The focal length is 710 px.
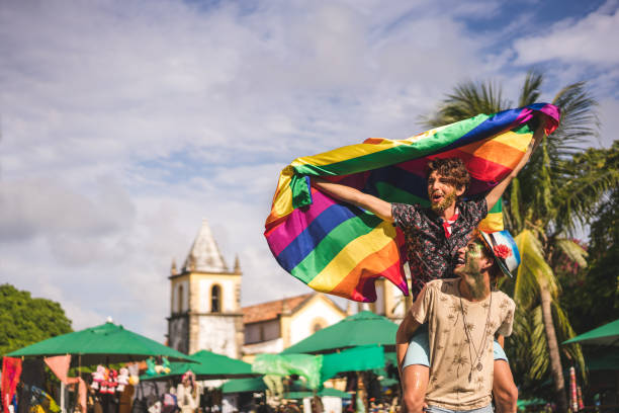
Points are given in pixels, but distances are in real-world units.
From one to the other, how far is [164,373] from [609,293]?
13.3 metres

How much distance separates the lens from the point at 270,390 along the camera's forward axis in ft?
51.5

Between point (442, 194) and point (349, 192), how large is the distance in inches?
24.4

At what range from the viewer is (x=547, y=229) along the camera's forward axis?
1514 centimetres

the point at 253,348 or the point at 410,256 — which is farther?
the point at 253,348

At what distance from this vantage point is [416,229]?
3.91 meters

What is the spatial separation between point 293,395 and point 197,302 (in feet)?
138

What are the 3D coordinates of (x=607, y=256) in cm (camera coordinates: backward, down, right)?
(-1567, 111, 659)

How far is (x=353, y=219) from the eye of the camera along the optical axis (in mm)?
4660

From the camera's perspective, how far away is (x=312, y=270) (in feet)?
15.1

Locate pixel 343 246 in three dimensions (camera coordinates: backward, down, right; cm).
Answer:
(-466, 26, 22)

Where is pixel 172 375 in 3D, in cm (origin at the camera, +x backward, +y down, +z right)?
(-2278, 542, -441)

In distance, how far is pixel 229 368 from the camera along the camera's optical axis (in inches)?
836

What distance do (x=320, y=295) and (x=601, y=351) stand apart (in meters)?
47.1

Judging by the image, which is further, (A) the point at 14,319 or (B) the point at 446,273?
(A) the point at 14,319

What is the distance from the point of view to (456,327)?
137 inches

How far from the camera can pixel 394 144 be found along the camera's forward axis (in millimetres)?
4285

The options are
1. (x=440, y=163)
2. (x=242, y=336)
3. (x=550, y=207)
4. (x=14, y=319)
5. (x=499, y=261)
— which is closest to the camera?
(x=499, y=261)

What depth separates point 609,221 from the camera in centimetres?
1576

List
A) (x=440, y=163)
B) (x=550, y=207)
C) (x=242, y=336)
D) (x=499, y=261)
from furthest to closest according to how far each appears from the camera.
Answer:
1. (x=242, y=336)
2. (x=550, y=207)
3. (x=440, y=163)
4. (x=499, y=261)

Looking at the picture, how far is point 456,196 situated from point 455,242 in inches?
12.6

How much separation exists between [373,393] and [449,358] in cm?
1302
